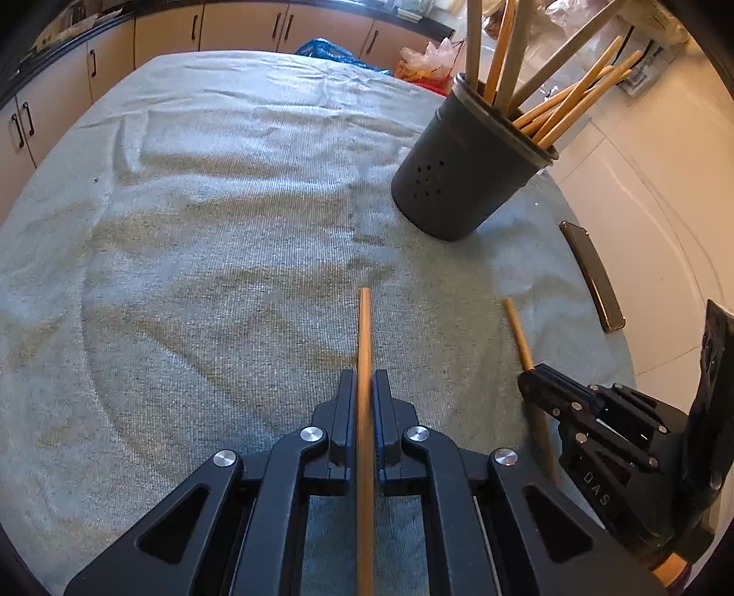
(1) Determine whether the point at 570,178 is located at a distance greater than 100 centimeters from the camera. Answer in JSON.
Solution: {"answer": false}
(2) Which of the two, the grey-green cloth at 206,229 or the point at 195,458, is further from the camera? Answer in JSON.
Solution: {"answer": "grey-green cloth at 206,229"}
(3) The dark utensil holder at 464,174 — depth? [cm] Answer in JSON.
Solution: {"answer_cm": 14.5}
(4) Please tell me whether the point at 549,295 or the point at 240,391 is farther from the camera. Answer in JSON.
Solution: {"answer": "point at 549,295"}
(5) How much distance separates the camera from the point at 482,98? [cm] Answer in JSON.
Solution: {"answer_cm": 10.7}
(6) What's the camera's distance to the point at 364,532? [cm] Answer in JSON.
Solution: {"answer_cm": 9.2}
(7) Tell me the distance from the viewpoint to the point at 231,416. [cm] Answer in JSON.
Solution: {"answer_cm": 10.4}
